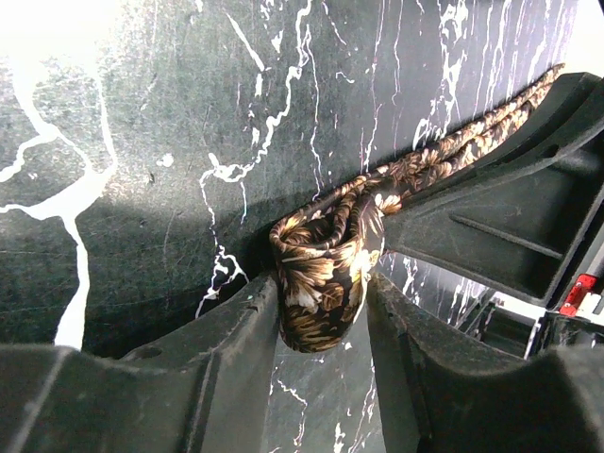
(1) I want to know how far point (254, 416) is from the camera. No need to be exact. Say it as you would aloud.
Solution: one hundred two millimetres
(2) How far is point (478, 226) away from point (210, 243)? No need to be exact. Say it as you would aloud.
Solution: one hundred fourteen millimetres
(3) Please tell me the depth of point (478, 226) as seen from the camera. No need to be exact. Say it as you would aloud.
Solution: one hundred seventy-one millimetres
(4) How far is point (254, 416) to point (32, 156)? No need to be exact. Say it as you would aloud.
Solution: seventy-six millimetres
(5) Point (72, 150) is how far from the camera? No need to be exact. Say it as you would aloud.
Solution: eighty-eight millimetres
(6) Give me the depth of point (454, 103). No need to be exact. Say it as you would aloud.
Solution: two hundred sixty-one millimetres
